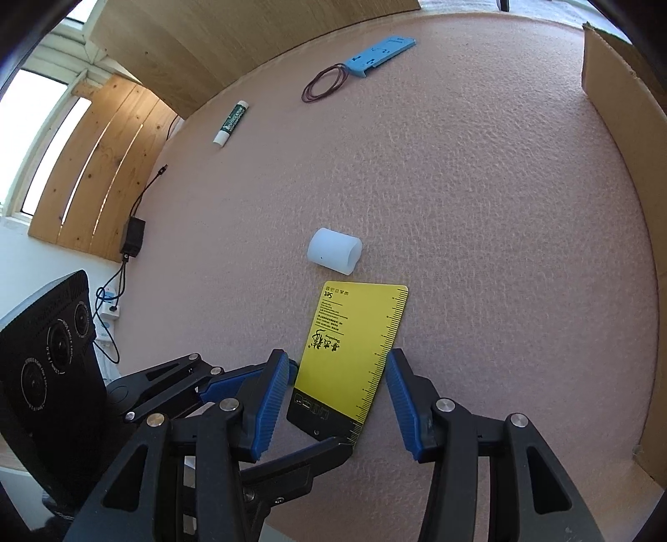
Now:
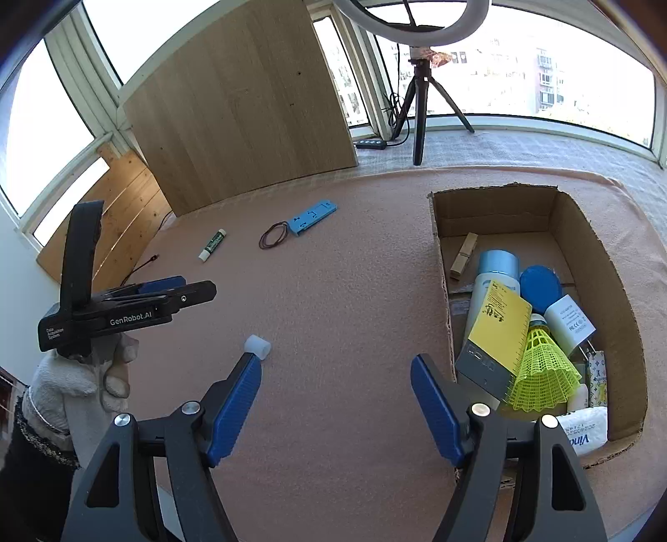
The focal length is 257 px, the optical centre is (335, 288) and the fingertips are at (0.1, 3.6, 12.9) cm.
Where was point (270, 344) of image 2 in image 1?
[360, 241]
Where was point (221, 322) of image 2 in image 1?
[258, 217]
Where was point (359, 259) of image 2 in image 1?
[488, 97]
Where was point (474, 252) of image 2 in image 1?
out of view
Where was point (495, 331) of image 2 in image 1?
out of view
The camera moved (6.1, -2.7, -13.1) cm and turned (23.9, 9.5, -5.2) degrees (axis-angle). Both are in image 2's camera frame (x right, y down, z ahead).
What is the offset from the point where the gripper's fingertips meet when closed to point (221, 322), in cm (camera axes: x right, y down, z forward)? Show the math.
Match in image 1: (258, 217)
Lens distortion: small
Without the rotation = (258, 217) rotated by (-23.9, -9.5, 5.2) degrees = (214, 316)
Parallax in x = 214 - 221 = -7 px, too small to triangulate
Depth by eye: about 32.1 cm
Right of the camera: about -15.3 cm
Down from the camera: about 4.5 cm
Offset = (right, down, depth) - fingertips = (-15.3, 4.5, 32.1) - (0.1, 3.6, 12.9) = (-15.4, 0.9, 19.2) cm
Between the fingers? no
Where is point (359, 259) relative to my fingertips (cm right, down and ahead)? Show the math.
Match in image 1: (488, 97)
Lens distortion: too large to triangulate
Depth by eye: about 30.4 cm
Right of the camera = (x - centre x) * depth / focal length = (359 - 335) * 30.4 / 257 = 2.8 cm
Down from the camera = (y - centre y) * depth / focal length = (259 - 288) * 30.4 / 257 = -3.4 cm
Offset = (right, down, depth) - fingertips = (2.8, -3.4, 30.4) - (0.1, 3.6, 12.9) = (2.7, -7.0, 17.5) cm
Between the fingers? no
